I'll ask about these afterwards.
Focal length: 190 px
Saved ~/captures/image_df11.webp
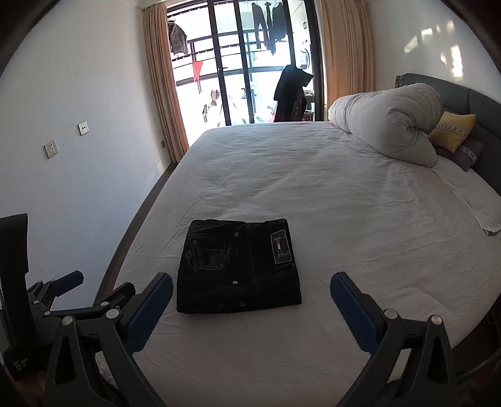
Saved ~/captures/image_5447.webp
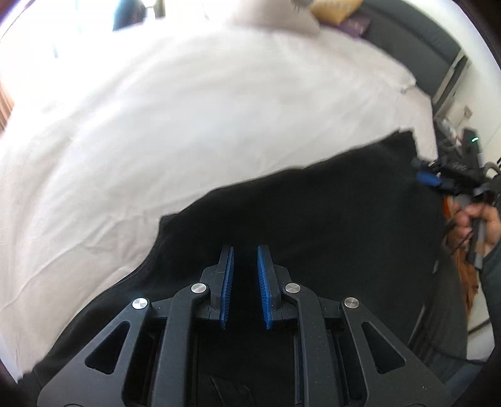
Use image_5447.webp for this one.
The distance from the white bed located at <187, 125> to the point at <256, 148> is 0.12 m.
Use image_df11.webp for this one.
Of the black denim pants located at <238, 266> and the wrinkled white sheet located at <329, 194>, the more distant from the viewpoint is the wrinkled white sheet.
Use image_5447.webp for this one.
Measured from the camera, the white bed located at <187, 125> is 0.28 m away.
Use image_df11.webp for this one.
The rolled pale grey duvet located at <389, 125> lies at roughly 0.69 m from the camera.
